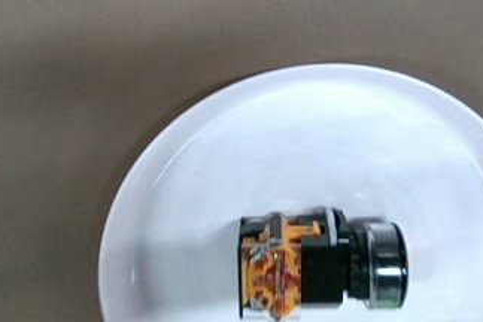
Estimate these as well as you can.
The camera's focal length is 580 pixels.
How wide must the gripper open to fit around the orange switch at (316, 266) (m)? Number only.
0.040
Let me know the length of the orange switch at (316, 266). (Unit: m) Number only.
0.067
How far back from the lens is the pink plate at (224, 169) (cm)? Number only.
24.0
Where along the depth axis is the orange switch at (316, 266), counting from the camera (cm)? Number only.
22.3
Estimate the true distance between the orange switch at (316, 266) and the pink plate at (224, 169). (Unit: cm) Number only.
5.4
